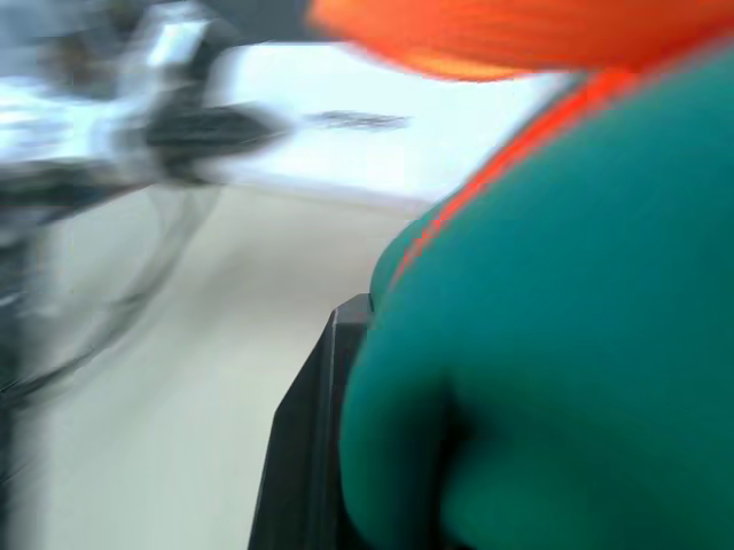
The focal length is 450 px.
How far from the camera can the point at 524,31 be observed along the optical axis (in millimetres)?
72

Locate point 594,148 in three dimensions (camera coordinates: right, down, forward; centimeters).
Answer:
(2.8, -1.5, 5.3)

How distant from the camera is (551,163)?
0.056 metres

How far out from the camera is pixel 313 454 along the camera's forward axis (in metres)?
0.062

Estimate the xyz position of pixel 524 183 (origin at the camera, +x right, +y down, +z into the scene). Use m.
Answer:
(0.021, -0.011, 0.057)

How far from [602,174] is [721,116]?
1.2 centimetres

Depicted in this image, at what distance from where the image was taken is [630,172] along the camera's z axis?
51 mm

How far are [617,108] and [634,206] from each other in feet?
0.041

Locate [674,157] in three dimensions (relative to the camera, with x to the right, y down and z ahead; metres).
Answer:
(0.035, -0.013, 0.049)

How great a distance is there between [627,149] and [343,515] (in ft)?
0.183

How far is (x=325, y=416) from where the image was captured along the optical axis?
0.065 meters

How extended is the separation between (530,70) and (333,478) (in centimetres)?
6.8

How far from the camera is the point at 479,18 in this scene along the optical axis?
0.260 ft

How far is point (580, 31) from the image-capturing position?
0.211 feet

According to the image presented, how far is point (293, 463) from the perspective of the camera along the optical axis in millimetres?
62

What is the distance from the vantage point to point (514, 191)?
57mm
